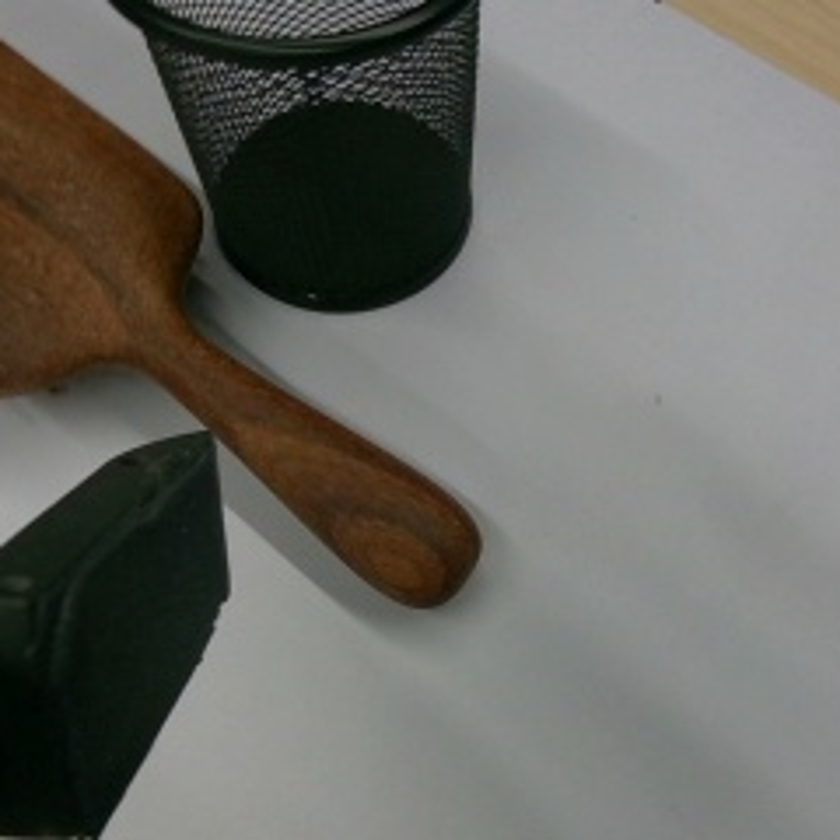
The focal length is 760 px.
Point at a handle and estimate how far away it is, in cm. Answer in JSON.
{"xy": [397, 530], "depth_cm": 18.2}
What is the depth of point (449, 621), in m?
0.20
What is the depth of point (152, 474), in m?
0.08
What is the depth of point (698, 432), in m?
0.22
